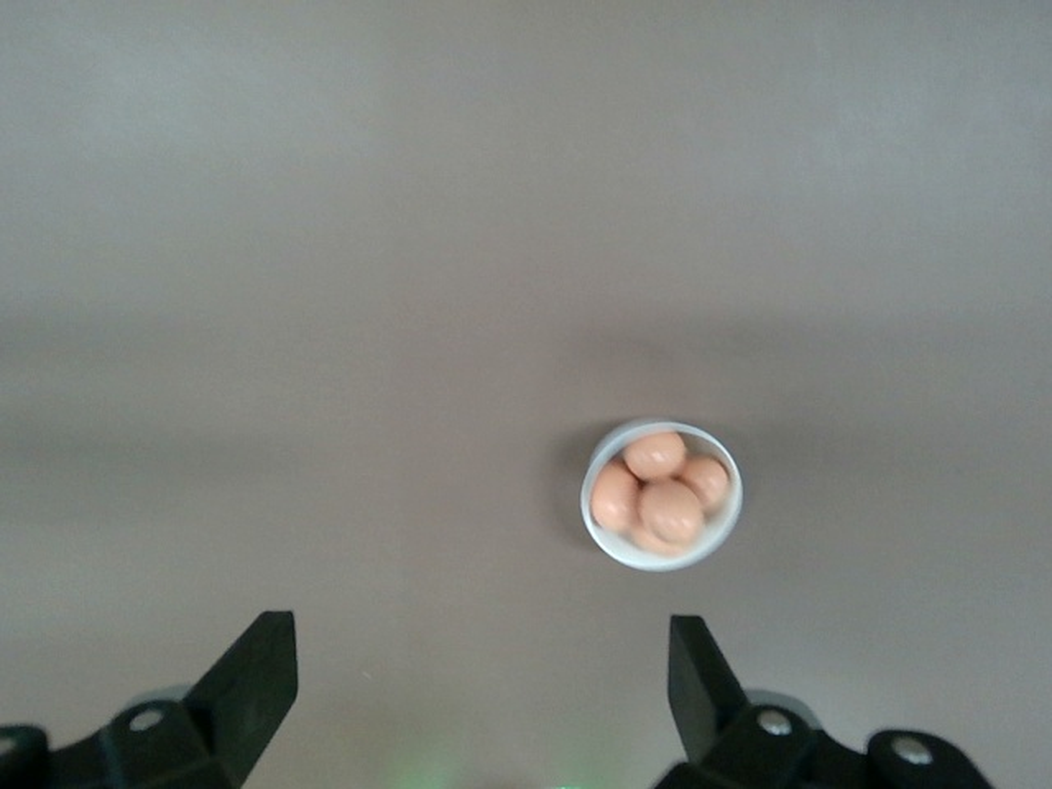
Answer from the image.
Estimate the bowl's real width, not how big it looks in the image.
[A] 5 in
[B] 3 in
A

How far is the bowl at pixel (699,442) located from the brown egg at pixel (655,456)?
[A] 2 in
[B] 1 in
A

